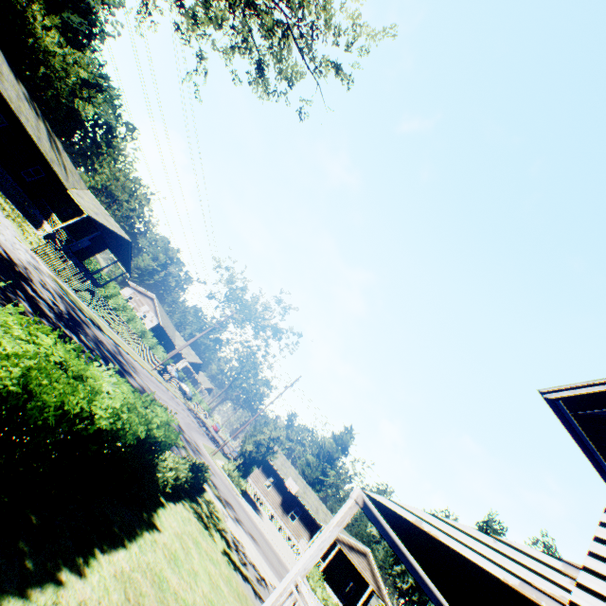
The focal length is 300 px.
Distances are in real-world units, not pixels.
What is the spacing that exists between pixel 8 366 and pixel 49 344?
1080 millimetres

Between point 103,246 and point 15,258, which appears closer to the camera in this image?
point 15,258

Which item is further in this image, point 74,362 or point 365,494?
point 365,494

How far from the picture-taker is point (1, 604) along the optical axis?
10.4 ft

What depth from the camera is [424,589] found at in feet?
27.0

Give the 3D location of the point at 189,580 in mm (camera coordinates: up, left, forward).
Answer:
(-6754, 2750, 7363)

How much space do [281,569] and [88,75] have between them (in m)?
67.9

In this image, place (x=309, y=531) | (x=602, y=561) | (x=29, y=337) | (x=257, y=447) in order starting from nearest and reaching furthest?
(x=29, y=337)
(x=602, y=561)
(x=257, y=447)
(x=309, y=531)

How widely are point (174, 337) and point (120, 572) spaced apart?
63.9 metres

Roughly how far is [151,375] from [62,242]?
15959mm

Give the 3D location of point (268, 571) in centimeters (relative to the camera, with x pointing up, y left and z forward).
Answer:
(-1417, 182, 1599)

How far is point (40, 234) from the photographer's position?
94.3ft

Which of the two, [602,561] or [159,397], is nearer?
[602,561]

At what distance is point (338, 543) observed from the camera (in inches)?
1373

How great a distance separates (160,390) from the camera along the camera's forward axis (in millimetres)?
29547

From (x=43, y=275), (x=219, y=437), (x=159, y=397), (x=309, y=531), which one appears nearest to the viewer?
(x=43, y=275)

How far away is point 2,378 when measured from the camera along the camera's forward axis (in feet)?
8.15

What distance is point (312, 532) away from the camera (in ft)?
129

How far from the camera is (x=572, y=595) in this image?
392cm

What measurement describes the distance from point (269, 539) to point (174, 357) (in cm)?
5106

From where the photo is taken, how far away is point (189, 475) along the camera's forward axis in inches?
465

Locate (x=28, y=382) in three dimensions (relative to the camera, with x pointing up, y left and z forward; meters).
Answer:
(-0.76, 2.63, 2.91)

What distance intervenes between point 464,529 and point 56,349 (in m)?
7.12
